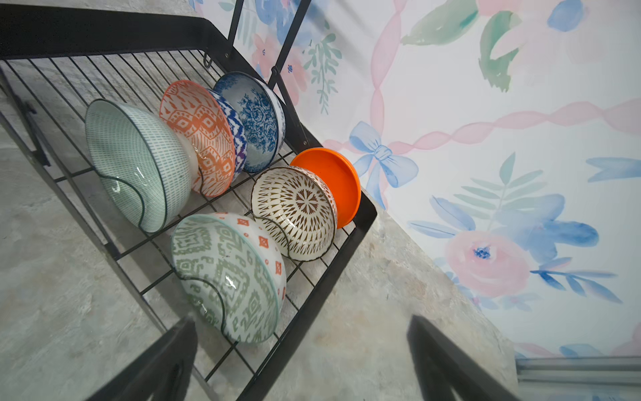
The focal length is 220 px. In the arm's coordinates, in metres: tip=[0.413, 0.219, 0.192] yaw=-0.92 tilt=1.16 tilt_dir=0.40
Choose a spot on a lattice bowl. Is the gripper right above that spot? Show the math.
Lattice bowl: at (298, 211)
Where the gripper would land: (212, 355)
Offset right in the picture ≈ 0.072 m
Offset up in the picture ≈ 0.156 m
Picture right, in the arm's axes = (cos(yaw), sin(yaw)) = (cos(-0.92), sin(-0.92)) = (0.606, -0.796)
Picture up, in the arm's axes = (-sin(yaw), cos(yaw)) = (0.796, 0.606)
Move = offset right × picture right + offset up × picture up = 0.072 × (0.606, -0.796) + 0.156 × (0.796, 0.606) = (0.168, 0.037) m
New position = tip + move = (0.413, 0.219) + (0.168, 0.037) = (0.581, 0.256) m
Distance to move = √(0.168² + 0.037²) = 0.172 m
Lined up (within 0.02 m)? 0.172 ≥ 0.02, so no
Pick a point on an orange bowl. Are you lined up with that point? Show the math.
Orange bowl: at (333, 174)
Where the gripper would land: (212, 355)
Offset right in the picture ≈ 0.104 m
Offset up in the picture ≈ 0.199 m
Picture right, in the arm's axes = (cos(yaw), sin(yaw)) = (cos(-0.92), sin(-0.92)) = (0.606, -0.796)
Picture up, in the arm's axes = (-sin(yaw), cos(yaw)) = (0.796, 0.606)
Move = offset right × picture right + offset up × picture up = 0.104 × (0.606, -0.796) + 0.199 × (0.796, 0.606) = (0.221, 0.038) m
New position = tip + move = (0.413, 0.219) + (0.221, 0.038) = (0.634, 0.257) m
Distance to move = √(0.221² + 0.038²) = 0.224 m
Lined up (within 0.02 m)? 0.224 ≥ 0.02, so no
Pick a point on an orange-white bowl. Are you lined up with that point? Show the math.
Orange-white bowl: at (201, 135)
Where the gripper would land: (212, 355)
Offset right in the picture ≈ -0.071 m
Offset up in the picture ≈ 0.222 m
Picture right, in the arm's axes = (cos(yaw), sin(yaw)) = (cos(-0.92), sin(-0.92)) = (0.606, -0.796)
Picture up, in the arm's axes = (-sin(yaw), cos(yaw)) = (0.796, 0.606)
Move = offset right × picture right + offset up × picture up = -0.071 × (0.606, -0.796) + 0.222 × (0.796, 0.606) = (0.134, 0.191) m
New position = tip + move = (0.413, 0.219) + (0.134, 0.191) = (0.547, 0.410) m
Distance to move = √(0.134² + 0.191²) = 0.233 m
Lined up (within 0.02 m)? 0.233 ≥ 0.02, so no
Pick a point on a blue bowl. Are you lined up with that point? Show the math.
Blue bowl: at (258, 114)
Where the gripper would land: (212, 355)
Offset right in the picture ≈ -0.009 m, ignoring height (the point only appears right of the landing spot because of the viewpoint)
Offset up in the picture ≈ 0.277 m
Picture right, in the arm's axes = (cos(yaw), sin(yaw)) = (cos(-0.92), sin(-0.92)) = (0.606, -0.796)
Picture up, in the arm's axes = (-sin(yaw), cos(yaw)) = (0.796, 0.606)
Move = offset right × picture right + offset up × picture up = -0.009 × (0.606, -0.796) + 0.277 × (0.796, 0.606) = (0.215, 0.175) m
New position = tip + move = (0.413, 0.219) + (0.215, 0.175) = (0.628, 0.394) m
Distance to move = √(0.215² + 0.175²) = 0.277 m
Lined up (within 0.02 m)? 0.277 ≥ 0.02, so no
